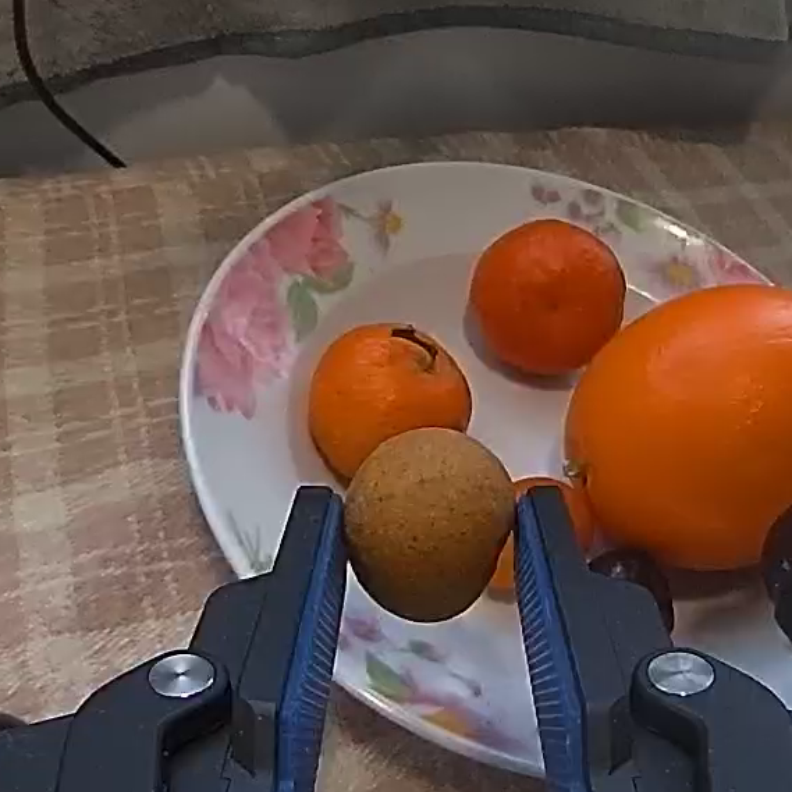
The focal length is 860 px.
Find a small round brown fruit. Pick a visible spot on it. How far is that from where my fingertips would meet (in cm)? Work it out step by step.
Where the fingertips would meet: at (428, 514), depth: about 13.1 cm
Small round brown fruit: at (428, 500), depth: about 11.1 cm
Forward = object depth - fingertip depth = 11.1 - 13.1 = -2.0 cm
Right of the fingertips: about 0.0 cm
Down from the fingertips: about -0.7 cm
Total distance = sqrt(forward^2 + right^2 + down^2) = sqrt((-2.0)^2 + 0.0^2 + (-0.7)^2) = 2.1 cm
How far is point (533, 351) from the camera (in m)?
0.22
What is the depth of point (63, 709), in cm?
14.5
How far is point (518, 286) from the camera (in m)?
0.22
